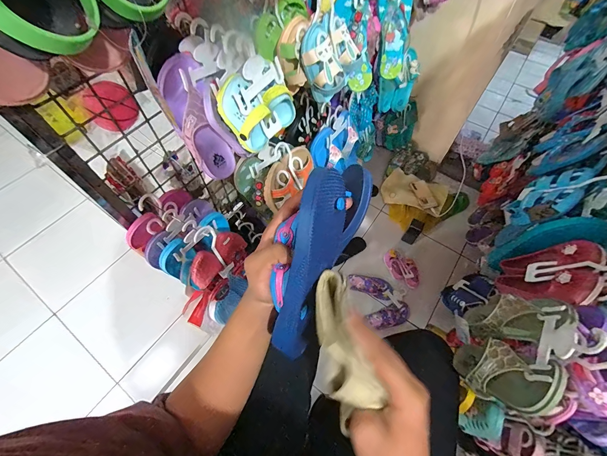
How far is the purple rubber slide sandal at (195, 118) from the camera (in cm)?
48.9
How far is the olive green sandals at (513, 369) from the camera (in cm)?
42.6
